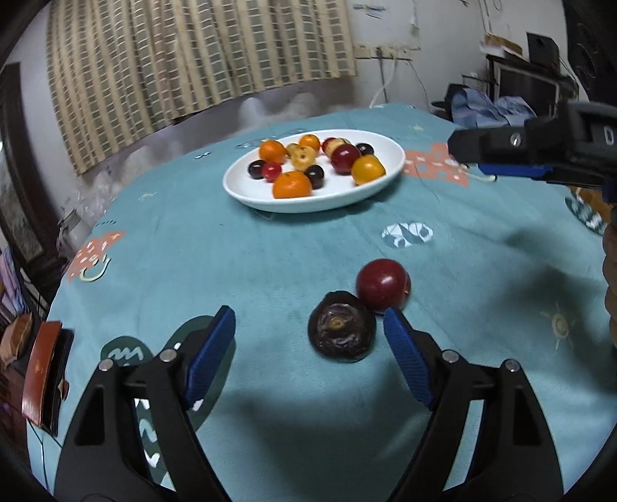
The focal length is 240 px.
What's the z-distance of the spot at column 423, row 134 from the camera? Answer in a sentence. The spot at column 423, row 134 has a depth from the camera of 15.7in.
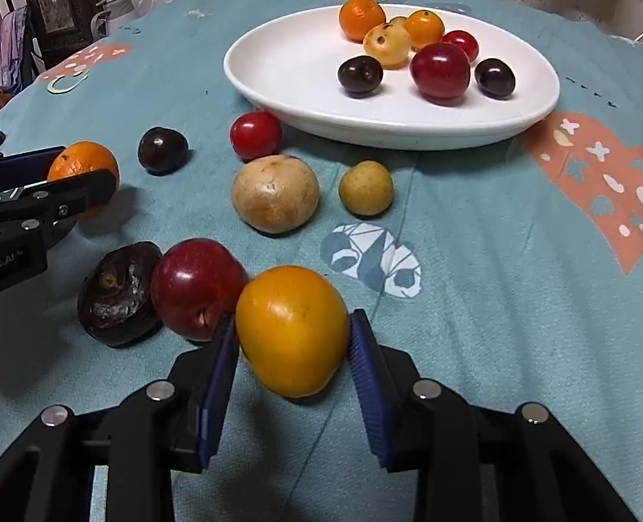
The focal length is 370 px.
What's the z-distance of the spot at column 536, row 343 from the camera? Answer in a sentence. The spot at column 536, row 343 has a depth from the camera of 5.1in.
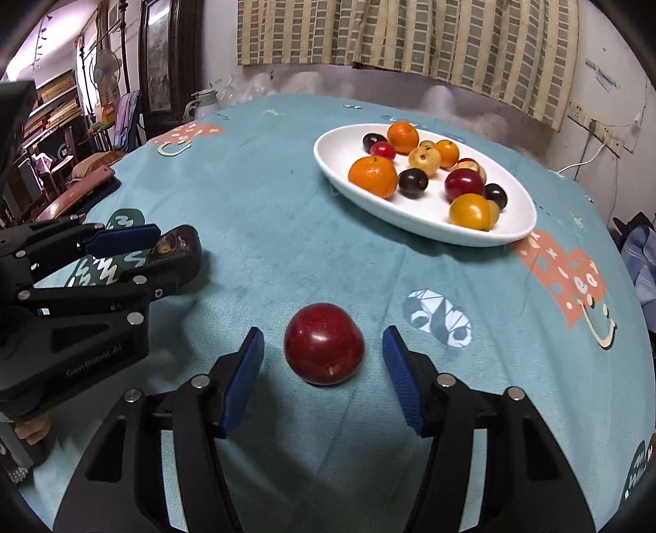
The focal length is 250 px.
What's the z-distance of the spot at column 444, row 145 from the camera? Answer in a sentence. The spot at column 444, row 145 has a depth from the camera of 10.6in.
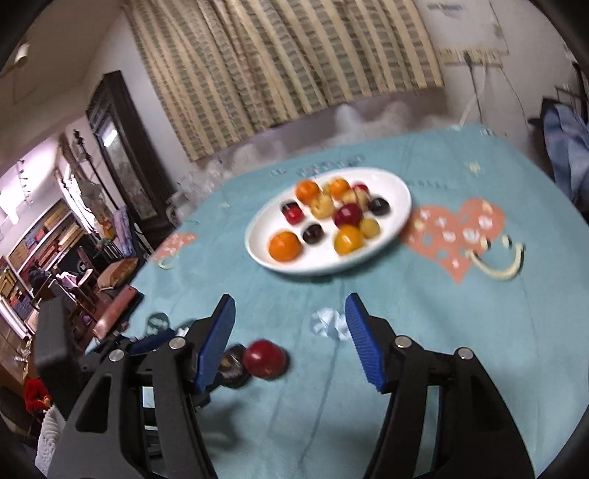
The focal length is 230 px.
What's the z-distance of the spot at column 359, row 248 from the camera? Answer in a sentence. The spot at column 359, row 248 has a depth from the camera of 9.6in.
